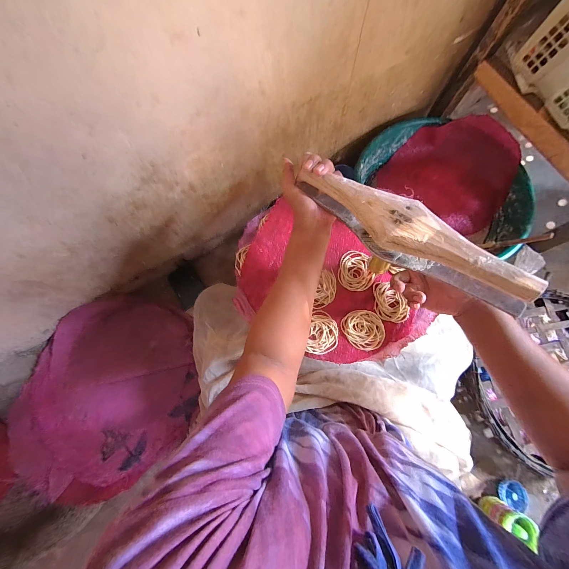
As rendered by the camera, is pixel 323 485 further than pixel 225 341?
No

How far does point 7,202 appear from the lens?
366 millimetres

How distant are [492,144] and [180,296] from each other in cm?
96.5

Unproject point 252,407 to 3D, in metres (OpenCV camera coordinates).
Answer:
(-0.032, 0.126, 0.250)

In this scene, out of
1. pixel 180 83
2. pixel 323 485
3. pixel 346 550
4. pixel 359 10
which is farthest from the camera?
pixel 359 10

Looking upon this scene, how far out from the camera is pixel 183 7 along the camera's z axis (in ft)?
0.952

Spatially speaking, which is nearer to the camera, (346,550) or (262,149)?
(346,550)

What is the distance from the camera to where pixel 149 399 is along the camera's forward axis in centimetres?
65.7

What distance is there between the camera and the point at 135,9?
271 millimetres

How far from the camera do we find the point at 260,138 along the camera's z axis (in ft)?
1.675

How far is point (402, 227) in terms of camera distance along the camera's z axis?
0.926ft

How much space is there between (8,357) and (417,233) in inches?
41.03

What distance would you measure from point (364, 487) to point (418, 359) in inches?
13.57

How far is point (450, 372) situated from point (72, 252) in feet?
2.835

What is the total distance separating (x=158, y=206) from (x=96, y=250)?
0.560 feet

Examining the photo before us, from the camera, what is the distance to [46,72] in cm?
26.8

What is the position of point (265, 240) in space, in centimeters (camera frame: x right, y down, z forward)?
(-3.7, -8.6, 48.1)

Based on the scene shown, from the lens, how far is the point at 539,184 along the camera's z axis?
2.863ft

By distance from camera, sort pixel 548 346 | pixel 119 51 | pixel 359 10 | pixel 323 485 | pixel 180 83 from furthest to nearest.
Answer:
pixel 548 346, pixel 359 10, pixel 180 83, pixel 119 51, pixel 323 485

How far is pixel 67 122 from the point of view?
318 mm

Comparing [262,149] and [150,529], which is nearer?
[150,529]

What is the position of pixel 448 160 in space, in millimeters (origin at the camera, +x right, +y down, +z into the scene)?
(480, -362, 717)

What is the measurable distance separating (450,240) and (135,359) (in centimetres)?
75.0
